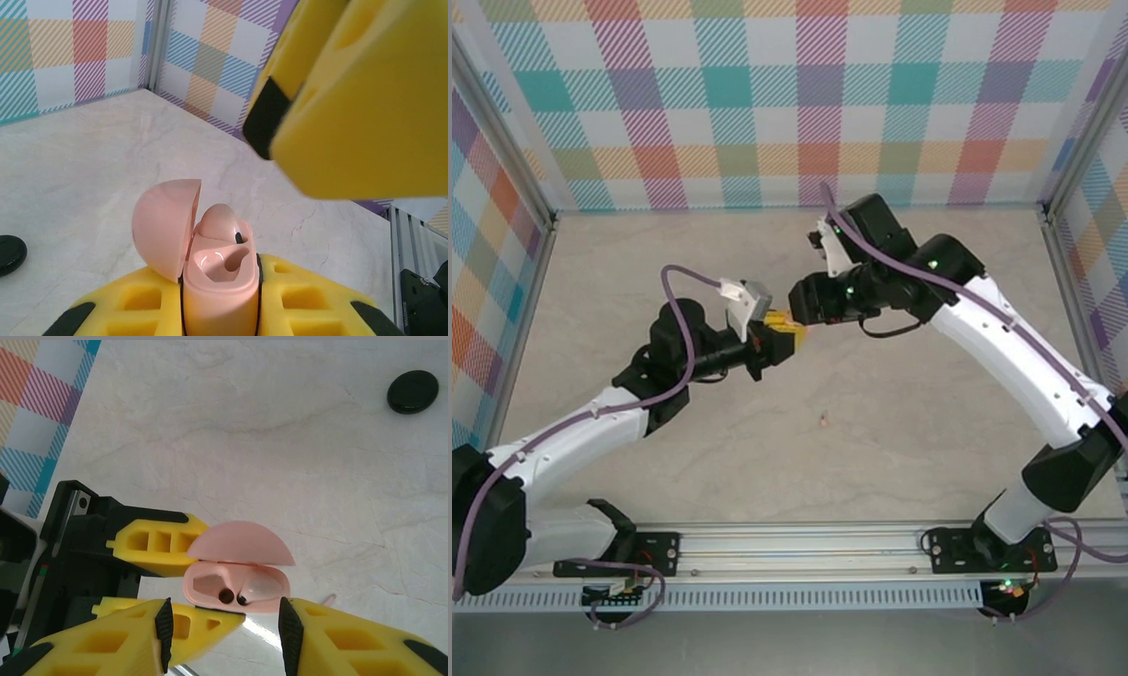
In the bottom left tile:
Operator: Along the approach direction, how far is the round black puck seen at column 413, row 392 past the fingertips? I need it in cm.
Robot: 26.9
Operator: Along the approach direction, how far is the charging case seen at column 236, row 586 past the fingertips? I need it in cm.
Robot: 2.6
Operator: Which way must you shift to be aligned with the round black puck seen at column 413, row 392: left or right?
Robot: right
